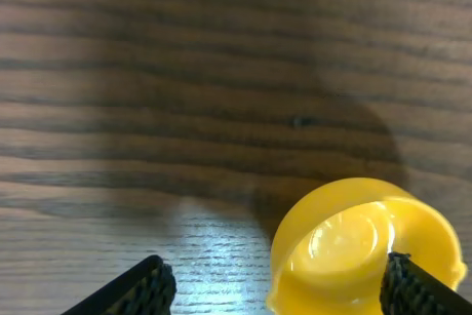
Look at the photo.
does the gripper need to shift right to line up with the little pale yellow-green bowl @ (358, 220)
Yes
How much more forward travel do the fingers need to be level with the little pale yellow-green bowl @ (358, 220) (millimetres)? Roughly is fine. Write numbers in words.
Thirty-three millimetres
